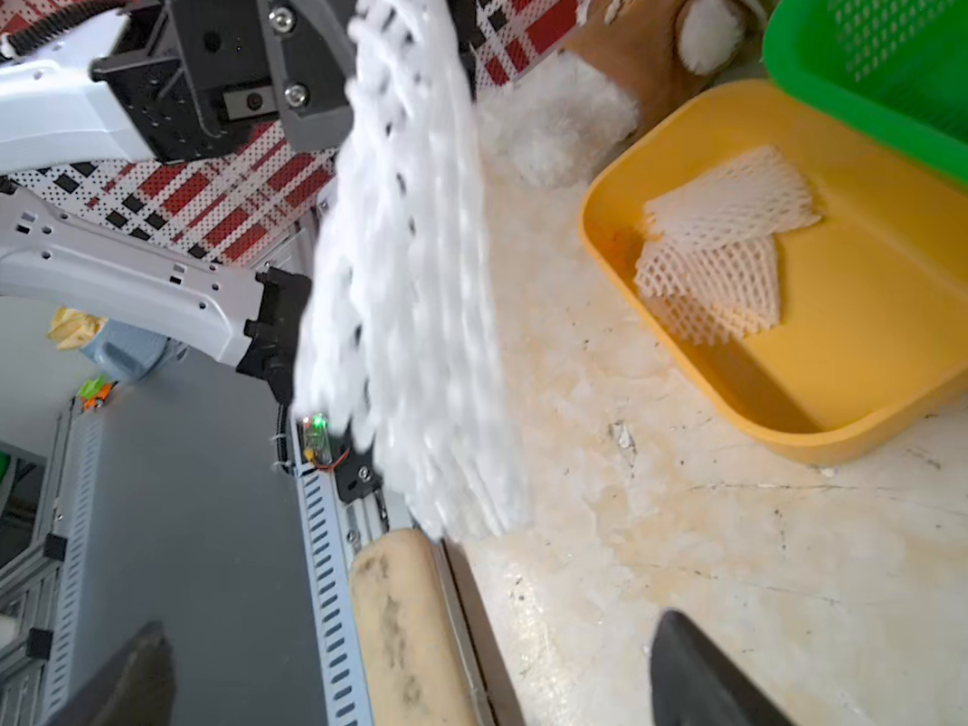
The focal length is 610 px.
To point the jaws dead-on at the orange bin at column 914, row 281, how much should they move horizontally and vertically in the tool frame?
30.8 centimeters to the right / 5.9 centimeters down
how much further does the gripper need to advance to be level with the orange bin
About 27.7 centimeters
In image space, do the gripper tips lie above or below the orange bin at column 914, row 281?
Below
